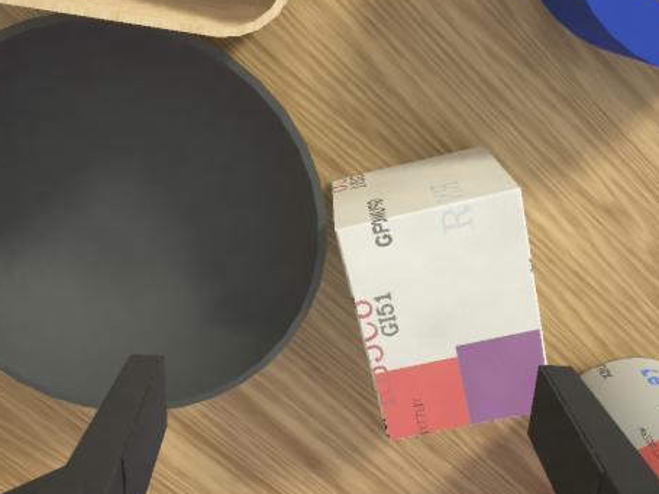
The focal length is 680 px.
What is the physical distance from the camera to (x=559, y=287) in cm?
28.9

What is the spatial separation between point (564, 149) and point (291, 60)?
0.363 ft

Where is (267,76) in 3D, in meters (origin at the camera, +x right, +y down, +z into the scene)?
(-0.023, -0.064, 0.253)

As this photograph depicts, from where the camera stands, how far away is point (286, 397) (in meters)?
0.309

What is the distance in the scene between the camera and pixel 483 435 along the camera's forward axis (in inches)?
12.52

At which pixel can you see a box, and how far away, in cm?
(442, 290), 22.8 cm

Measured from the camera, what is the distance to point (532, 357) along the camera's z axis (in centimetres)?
23.9

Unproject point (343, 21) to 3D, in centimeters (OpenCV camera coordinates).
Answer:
(0.5, -8.3, 24.5)

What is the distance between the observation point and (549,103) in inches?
10.17

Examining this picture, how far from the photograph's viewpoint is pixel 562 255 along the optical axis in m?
0.283

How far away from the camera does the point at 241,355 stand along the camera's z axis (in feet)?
0.857

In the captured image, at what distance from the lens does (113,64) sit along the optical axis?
0.236m

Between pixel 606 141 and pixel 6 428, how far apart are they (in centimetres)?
28.9

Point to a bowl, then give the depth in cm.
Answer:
[112,209], 26.8 cm
